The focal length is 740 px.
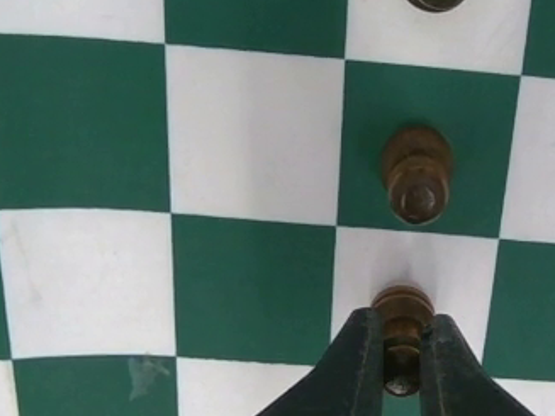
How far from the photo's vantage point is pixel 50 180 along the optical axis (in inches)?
6.77

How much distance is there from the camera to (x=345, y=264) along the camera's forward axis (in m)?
0.169

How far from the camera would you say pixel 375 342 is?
0.391ft

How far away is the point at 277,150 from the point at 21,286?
0.069 m

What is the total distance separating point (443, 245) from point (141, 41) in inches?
3.05

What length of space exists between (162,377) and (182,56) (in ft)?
0.256

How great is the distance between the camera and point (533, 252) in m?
0.161

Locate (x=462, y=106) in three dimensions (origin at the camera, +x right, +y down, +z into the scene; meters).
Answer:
(0.040, -0.022, 0.153)

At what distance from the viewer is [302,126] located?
160 millimetres

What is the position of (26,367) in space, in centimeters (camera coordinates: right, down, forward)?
(-5.9, 3.9, 18.9)

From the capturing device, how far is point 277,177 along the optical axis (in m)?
0.164

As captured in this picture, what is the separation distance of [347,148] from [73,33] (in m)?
0.060

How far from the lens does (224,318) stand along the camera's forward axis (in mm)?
178

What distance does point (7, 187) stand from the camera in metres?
0.174

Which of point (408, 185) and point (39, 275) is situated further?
point (39, 275)

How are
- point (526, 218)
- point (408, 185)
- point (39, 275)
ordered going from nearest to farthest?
point (408, 185)
point (526, 218)
point (39, 275)

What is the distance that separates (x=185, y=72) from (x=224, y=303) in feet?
0.176

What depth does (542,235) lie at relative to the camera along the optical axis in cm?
16.0

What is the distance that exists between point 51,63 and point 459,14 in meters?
0.084

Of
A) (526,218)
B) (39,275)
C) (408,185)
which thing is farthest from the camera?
(39,275)

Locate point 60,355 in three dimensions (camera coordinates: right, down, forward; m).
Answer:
(-0.051, 0.036, 0.187)

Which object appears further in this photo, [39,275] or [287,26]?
[39,275]

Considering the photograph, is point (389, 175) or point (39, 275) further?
point (39, 275)
